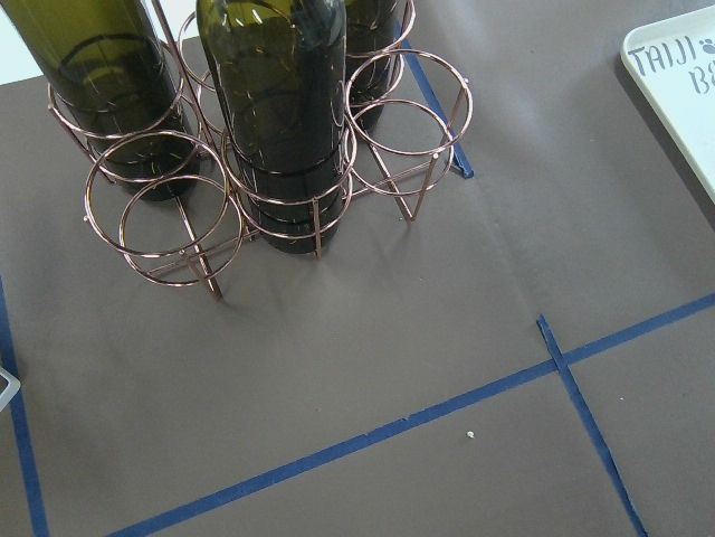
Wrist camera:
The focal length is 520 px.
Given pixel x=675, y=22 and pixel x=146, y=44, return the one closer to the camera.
Pixel x=146, y=44
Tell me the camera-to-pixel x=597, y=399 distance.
About 41.2 centimetres
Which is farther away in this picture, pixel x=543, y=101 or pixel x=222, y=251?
Pixel x=543, y=101
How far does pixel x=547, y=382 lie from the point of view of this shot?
About 41.4 centimetres
